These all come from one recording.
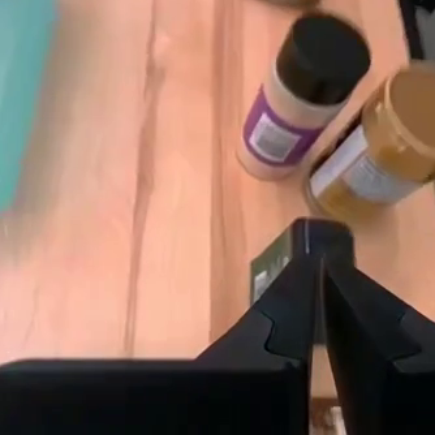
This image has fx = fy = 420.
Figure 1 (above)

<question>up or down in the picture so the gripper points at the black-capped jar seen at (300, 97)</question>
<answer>For the fingers to point right at the black-capped jar seen at (300, 97), the wrist-cam view says move up.</answer>
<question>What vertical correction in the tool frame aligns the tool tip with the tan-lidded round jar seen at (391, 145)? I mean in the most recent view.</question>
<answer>The TCP, moving up or down in the tool frame to center on the tan-lidded round jar seen at (391, 145), needs to go 0.5 inches up.</answer>
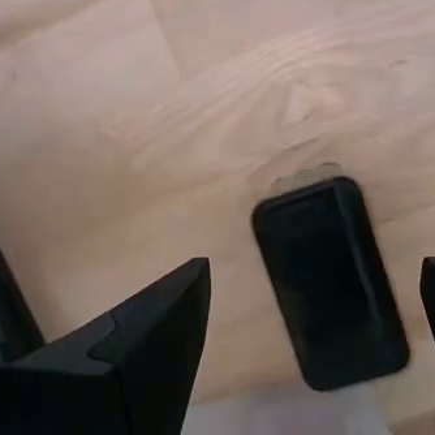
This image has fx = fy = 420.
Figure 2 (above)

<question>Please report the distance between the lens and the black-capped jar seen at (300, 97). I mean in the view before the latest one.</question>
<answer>Relative to the camera, the black-capped jar seen at (300, 97) sits at a depth of 8.5 inches.</answer>
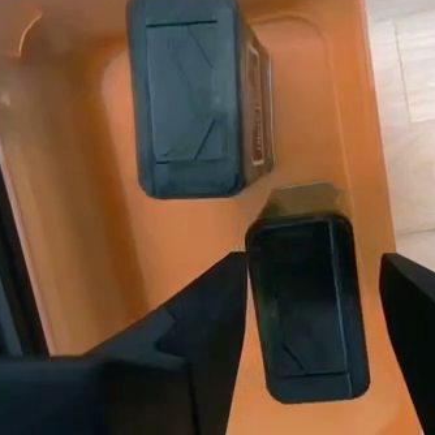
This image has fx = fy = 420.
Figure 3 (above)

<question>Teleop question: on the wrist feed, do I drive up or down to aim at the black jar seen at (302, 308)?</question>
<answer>To point right at the black jar seen at (302, 308), the image-frame shift for the gripper is down.</answer>
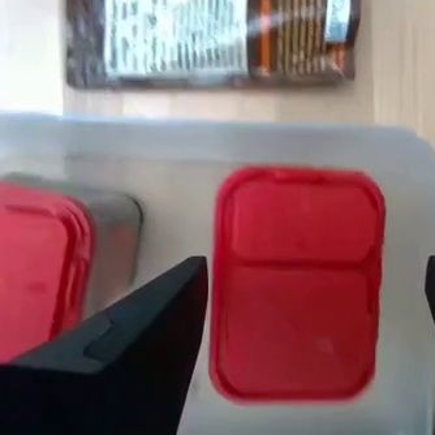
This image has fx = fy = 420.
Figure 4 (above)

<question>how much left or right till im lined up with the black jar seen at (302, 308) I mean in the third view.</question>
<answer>For the fingers to line up with the black jar seen at (302, 308), the hand should shift 0.1 inches to the left.</answer>
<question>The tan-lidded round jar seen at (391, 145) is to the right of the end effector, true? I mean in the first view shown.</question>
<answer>yes</answer>
